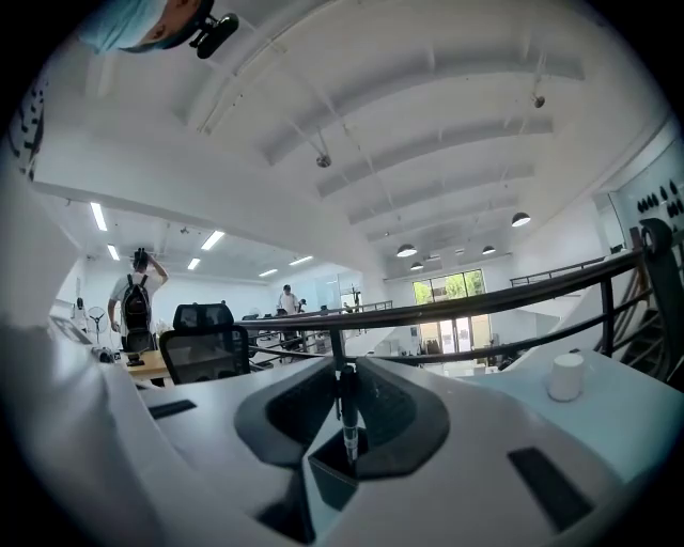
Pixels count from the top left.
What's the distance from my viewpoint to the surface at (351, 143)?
2.5 m
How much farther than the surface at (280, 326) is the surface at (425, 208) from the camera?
3.6 m
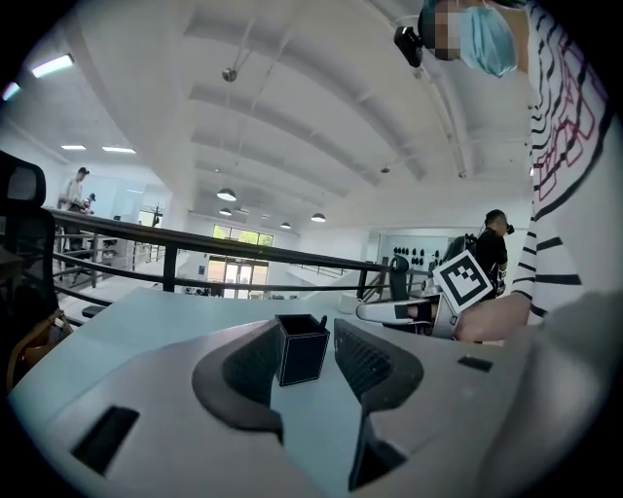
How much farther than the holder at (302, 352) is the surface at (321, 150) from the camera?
3.3 m
